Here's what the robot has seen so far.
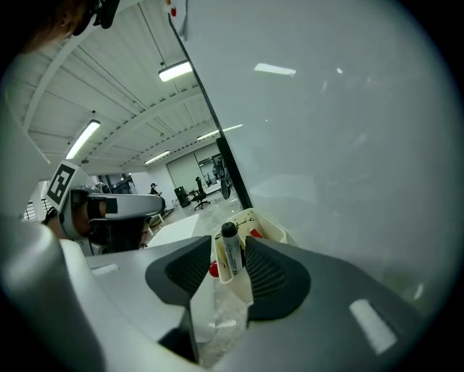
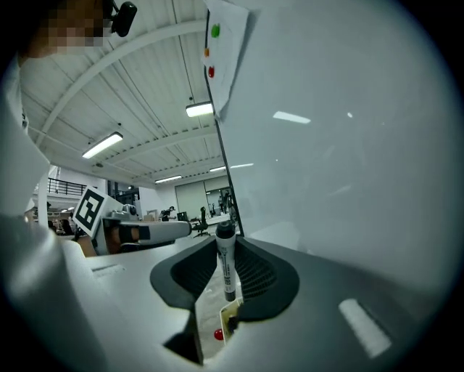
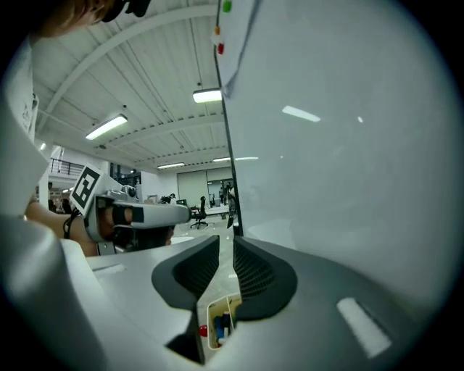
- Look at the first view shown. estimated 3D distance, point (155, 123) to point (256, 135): 3.3 m
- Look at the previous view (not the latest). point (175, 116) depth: 1.7 m
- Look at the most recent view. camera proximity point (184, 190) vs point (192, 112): point (192, 112)
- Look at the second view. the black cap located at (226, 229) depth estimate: 0.1 m
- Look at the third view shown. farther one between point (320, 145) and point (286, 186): point (286, 186)
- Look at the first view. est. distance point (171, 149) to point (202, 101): 2.0 m
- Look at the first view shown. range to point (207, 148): 3.9 m
